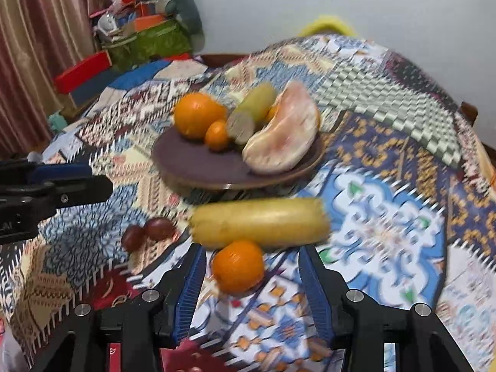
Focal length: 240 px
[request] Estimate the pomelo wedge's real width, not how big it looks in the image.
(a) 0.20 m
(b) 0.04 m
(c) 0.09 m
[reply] b
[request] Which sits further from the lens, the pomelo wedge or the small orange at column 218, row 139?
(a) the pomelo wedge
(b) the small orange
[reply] b
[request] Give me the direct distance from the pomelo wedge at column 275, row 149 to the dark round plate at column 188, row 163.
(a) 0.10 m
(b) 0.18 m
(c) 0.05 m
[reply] a
